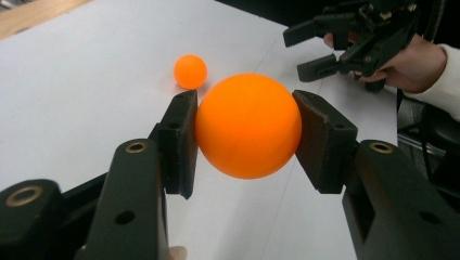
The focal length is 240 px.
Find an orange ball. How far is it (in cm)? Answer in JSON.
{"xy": [190, 69], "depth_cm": 26.5}
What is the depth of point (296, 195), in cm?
22.5
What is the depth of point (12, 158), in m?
0.205
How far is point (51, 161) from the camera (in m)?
0.209
